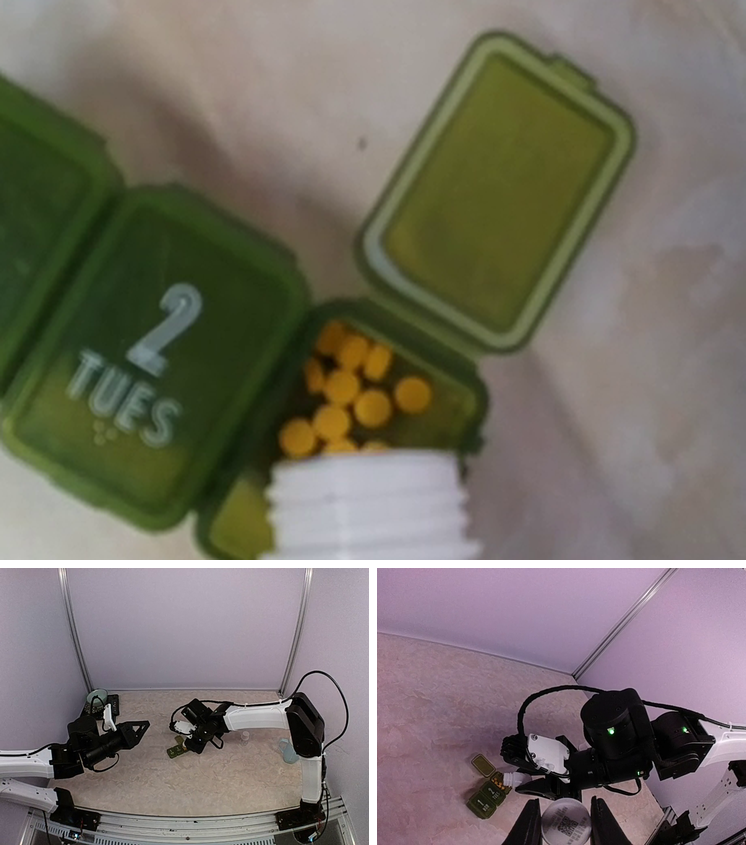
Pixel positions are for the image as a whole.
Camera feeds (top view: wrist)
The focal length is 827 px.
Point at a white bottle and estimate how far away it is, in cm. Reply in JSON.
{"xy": [373, 549], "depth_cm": 8.5}
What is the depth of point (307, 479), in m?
0.09
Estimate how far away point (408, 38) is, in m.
0.13
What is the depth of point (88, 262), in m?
0.10
